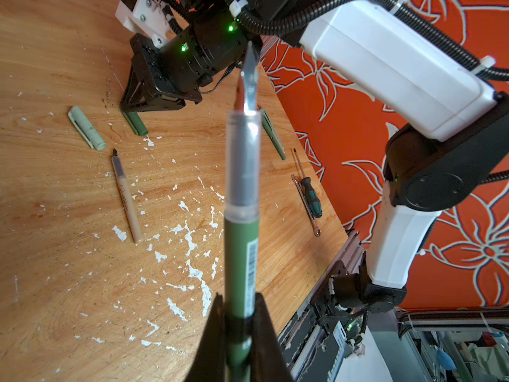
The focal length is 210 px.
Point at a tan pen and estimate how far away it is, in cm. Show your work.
Pixel: (122, 180)
Endpoints: (113, 149), (139, 242)
Size in the image = √((139 − 113)² + (242 − 149)²) = 97 px
Actual size ≈ 12.2 cm
Distance = focal length × actual size ÷ size in the image = 210 × 12.2 ÷ 97 = 26.4 cm
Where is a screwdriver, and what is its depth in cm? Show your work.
Pixel: (313, 199)
Endpoints: (295, 149), (318, 217)
Size in the image = √((318 − 295)² + (217 − 149)²) = 72 px
Actual size ≈ 20.3 cm
Distance = focal length × actual size ÷ size in the image = 210 × 20.3 ÷ 72 = 59.2 cm
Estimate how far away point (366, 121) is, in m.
0.679
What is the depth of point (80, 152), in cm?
26.7
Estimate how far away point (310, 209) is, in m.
0.577
